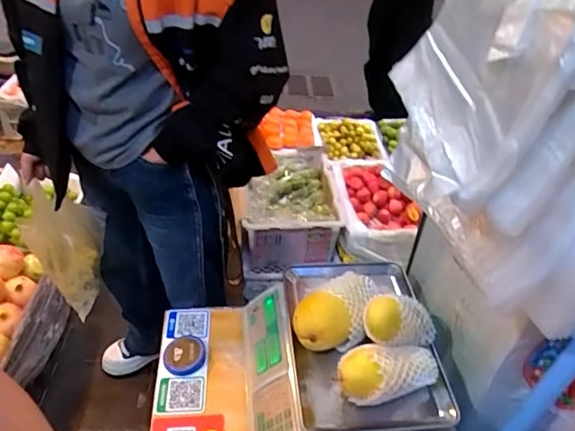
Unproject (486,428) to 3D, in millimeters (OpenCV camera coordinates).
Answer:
(344, 369, 853)

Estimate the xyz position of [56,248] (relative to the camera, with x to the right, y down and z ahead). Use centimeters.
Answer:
(-52.3, 7.5, 111.9)

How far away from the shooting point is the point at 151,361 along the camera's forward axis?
5.330 feet

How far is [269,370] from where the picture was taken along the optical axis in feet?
2.857

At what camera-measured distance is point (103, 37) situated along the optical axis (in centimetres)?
79.5

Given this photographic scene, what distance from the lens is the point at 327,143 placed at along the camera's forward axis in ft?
7.199

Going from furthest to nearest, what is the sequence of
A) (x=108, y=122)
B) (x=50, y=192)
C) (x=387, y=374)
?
(x=50, y=192) > (x=108, y=122) > (x=387, y=374)

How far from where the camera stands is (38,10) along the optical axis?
83.6 centimetres

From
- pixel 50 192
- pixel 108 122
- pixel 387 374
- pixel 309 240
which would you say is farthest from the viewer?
pixel 309 240

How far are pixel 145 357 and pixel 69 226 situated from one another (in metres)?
0.677

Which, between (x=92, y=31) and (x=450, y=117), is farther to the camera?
(x=92, y=31)

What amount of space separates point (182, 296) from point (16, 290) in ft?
1.857

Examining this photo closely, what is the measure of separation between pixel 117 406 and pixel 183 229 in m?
0.853

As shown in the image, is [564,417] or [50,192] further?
[50,192]

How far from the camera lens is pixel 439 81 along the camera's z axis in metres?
0.646

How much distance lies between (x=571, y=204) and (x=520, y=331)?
270 mm

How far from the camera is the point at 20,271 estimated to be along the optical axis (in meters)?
1.491

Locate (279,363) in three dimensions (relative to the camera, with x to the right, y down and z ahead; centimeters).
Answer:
(-1.4, 25.7, 85.7)

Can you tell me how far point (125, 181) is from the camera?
0.984 metres

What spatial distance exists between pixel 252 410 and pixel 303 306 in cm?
22.1

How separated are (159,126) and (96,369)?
1096 mm

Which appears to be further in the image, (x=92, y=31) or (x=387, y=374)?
(x=92, y=31)

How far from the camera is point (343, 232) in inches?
55.80
